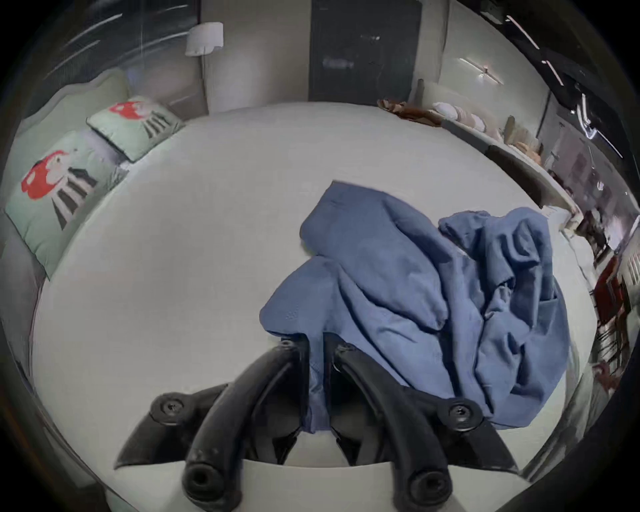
Query: how much further back is point x=368, y=91 compared to point x=415, y=143
Result: roughly 1466 mm
Query: Judging from the image, how far is point x=368, y=91 from point x=415, y=143?
Result: roughly 2447 mm
Query: Give me the range from the camera to point x=204, y=256.
Result: roughly 172 mm
Query: which is deeper point x=195, y=150 or point x=206, y=238
Result: point x=195, y=150
